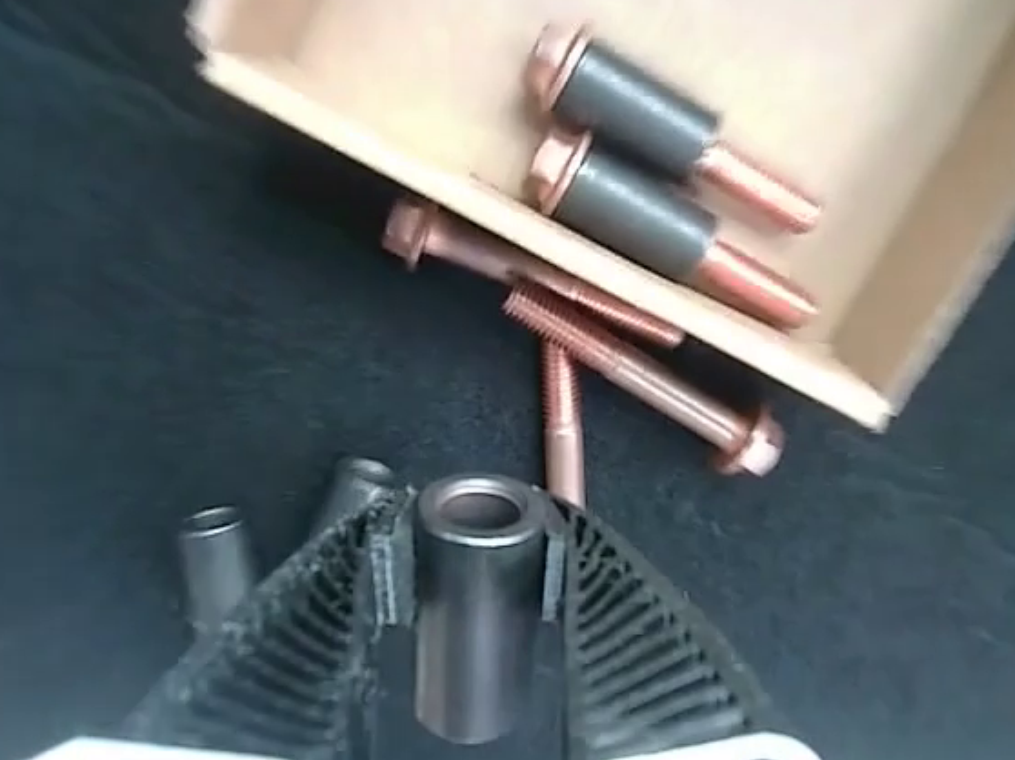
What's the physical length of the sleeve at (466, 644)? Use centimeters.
4.2

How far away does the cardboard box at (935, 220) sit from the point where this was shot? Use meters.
0.189

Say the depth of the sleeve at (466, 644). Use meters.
0.123

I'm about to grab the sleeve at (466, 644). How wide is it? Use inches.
0.7

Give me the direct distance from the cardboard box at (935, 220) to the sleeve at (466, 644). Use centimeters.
14.5

